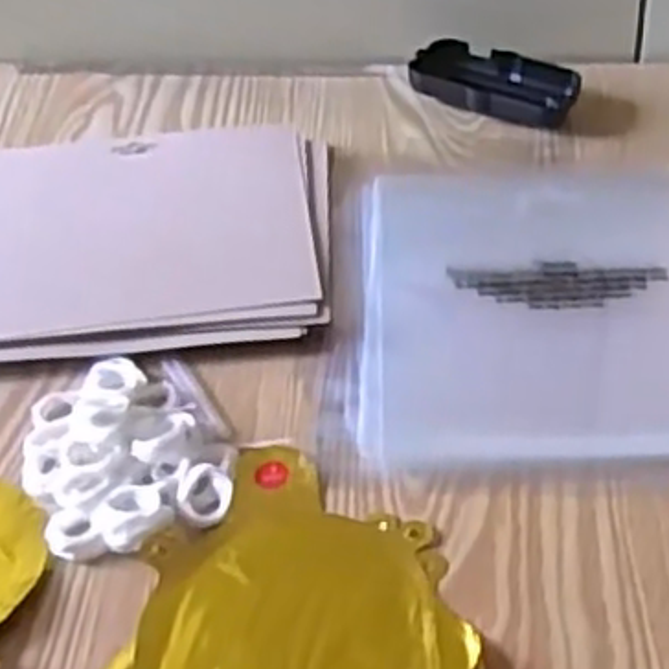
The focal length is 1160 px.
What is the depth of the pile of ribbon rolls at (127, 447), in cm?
52.5
